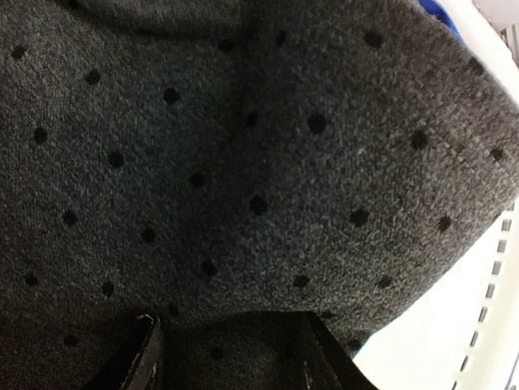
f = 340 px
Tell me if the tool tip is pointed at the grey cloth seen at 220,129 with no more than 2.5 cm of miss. No.
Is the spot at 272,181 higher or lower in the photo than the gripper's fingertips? Higher.
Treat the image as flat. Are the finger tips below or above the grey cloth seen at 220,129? Below.
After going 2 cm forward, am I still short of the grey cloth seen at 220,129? Yes.
